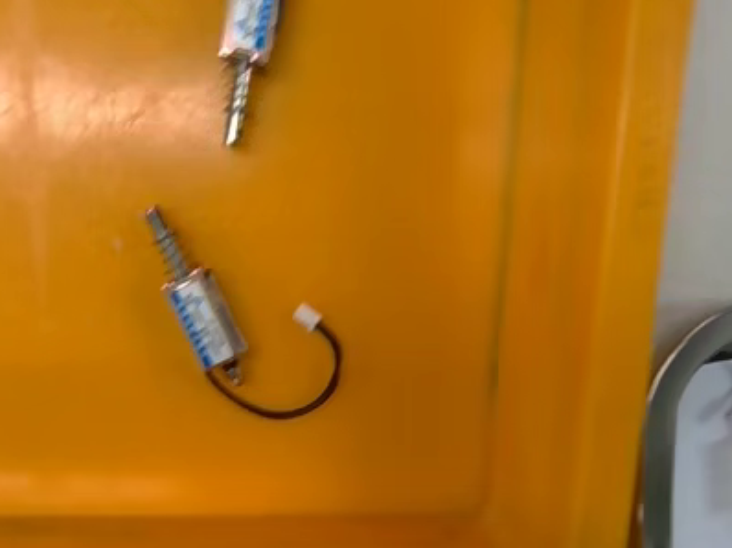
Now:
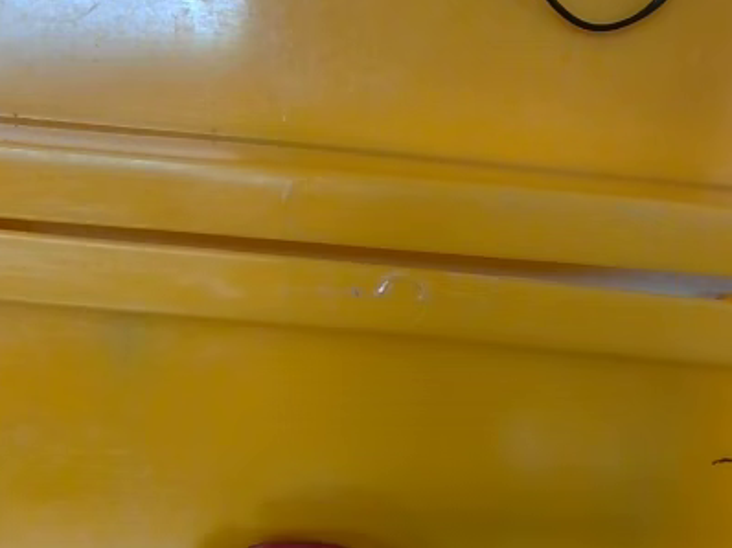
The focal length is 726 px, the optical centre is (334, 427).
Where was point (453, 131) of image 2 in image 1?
[177, 500]
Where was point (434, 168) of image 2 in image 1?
[163, 532]
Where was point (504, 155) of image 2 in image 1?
[222, 513]
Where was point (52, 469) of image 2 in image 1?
out of view
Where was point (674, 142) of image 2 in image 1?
[361, 490]
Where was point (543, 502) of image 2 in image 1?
out of view
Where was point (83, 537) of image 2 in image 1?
out of view
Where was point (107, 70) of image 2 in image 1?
out of view
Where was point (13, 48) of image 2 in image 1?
out of view
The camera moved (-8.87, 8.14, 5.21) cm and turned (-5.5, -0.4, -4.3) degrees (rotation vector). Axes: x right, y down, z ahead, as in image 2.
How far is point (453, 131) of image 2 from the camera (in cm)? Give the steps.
Match in image 1: (177, 500)
Lens distortion: small
Corrected for the turn = (177, 500) rotated by (5.5, 0.4, 4.3) degrees = (181, 418)
Parallax in y = 418 - 131 = 287 px
Pixels from centre = 418 - 427 = -9 px
Depth = (focal length * move down - pixels from centre * move ahead) / parallax = (726 * 8.14 - (-9) * 5.21) / 287 = (5909.64 - (-46.89)) / 287 = 5956.53 / 287 = 20.8 cm
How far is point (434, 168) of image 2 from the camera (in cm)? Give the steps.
Match in image 1: (163, 532)
Lens distortion: small
Corrected for the turn = (163, 532) rotated by (5.5, 0.4, 4.3) degrees = (165, 449)
Parallax in y = 449 - 168 = 281 px
Pixels from centre = 449 - 427 = 22 px
Depth = (focal length * move down - pixels from centre * move ahead) / parallax = (726 * 8.14 - 22 * 5.21) / 281 = (5909.64 - 114.62) / 281 = 5795.02 / 281 = 20.6 cm
